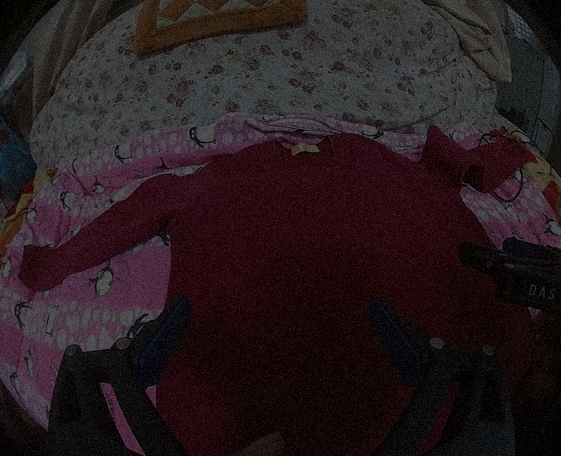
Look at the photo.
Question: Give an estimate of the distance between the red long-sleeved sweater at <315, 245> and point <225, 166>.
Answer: 21.8 cm

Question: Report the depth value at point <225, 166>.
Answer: 32.8 cm

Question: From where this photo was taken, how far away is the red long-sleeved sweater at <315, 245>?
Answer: 19.2 cm

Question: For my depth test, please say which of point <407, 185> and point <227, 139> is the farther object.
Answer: point <227, 139>

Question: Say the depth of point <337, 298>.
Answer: 15.5 cm

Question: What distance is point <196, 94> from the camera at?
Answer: 33.9 cm

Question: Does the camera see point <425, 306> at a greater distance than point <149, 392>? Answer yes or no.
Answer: yes

